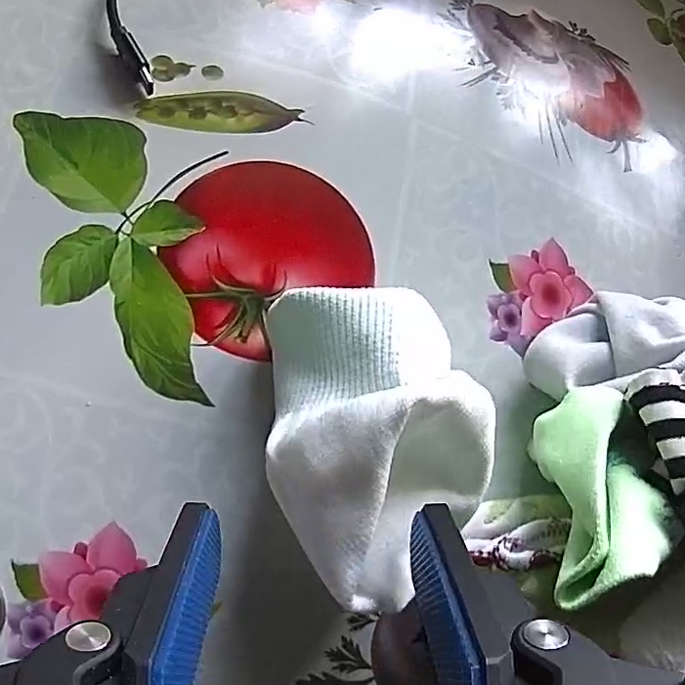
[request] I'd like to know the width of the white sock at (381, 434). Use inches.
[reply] Maybe 2.0 in.
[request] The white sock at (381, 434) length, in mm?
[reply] I make the white sock at (381, 434) about 77 mm.
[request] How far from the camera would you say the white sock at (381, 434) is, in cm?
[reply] It's roughly 11.8 cm from the lens.
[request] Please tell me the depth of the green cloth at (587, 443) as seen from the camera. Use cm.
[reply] Its depth is about 14.1 cm.
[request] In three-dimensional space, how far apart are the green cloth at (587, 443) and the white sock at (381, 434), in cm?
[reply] It's about 6.1 cm.
